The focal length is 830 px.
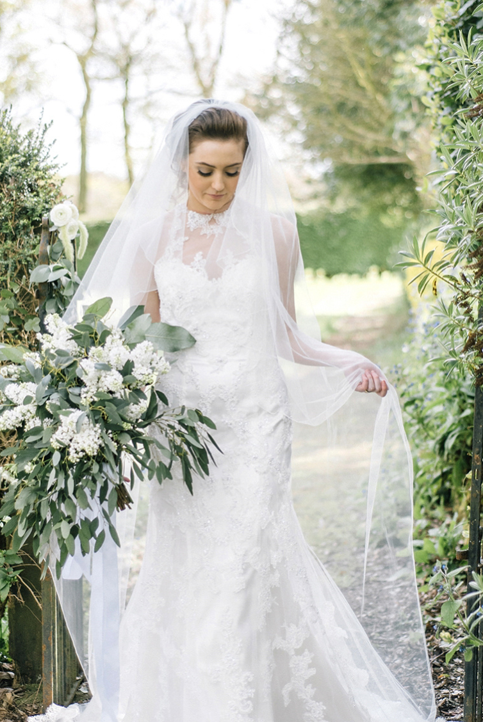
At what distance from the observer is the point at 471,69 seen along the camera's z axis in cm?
263

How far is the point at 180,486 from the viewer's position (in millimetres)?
3016

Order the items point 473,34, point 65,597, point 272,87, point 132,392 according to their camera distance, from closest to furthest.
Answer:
point 132,392, point 65,597, point 473,34, point 272,87

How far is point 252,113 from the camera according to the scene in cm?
300

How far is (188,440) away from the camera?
281 cm

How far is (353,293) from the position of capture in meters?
18.9

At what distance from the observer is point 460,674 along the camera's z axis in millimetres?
3981

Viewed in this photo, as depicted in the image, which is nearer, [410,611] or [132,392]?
[132,392]

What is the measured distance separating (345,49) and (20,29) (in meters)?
8.15

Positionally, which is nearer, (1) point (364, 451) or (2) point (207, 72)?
(1) point (364, 451)

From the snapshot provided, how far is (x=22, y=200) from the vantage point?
3221 millimetres

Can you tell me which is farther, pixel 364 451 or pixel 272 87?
pixel 272 87

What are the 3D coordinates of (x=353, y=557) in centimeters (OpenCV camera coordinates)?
(74, 129, 561)

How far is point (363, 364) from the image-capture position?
310cm

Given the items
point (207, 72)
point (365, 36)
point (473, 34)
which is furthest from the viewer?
point (207, 72)

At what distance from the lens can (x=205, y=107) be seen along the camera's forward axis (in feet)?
9.79

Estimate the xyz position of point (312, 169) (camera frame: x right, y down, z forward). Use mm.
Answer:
(1539, -4132, 17697)

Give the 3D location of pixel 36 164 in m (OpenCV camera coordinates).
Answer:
(-0.83, -0.80, 3.29)

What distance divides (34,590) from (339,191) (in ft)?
49.3

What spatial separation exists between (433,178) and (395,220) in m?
15.9

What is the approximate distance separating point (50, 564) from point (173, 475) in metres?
0.57

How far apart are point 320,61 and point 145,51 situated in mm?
6490

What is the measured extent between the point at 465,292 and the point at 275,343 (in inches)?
27.6
